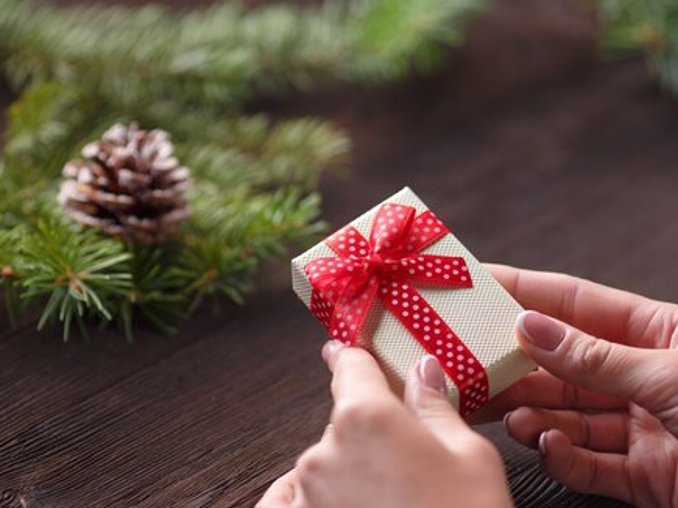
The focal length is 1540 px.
sensor-to-pine cone distance: 0.57 metres
approx. length of the gift box: 0.08 metres
width (the pine cone): 0.05 metres
the gift box breadth: 0.05 metres
sensor-to-red polka dot ribbon distance: 0.52 metres
